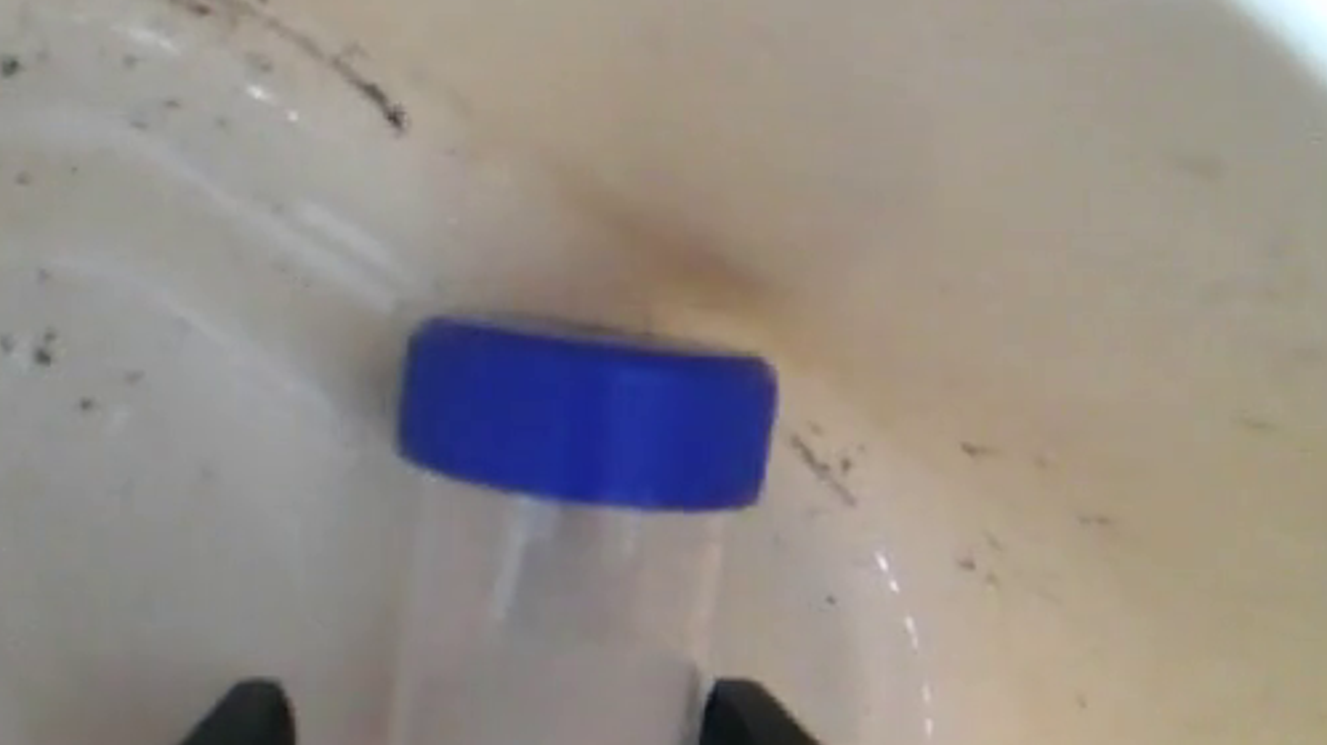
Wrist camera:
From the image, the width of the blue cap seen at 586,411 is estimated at 1.4 cm.
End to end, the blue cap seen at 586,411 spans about 3.3 cm.
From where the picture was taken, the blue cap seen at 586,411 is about 10.7 cm away.
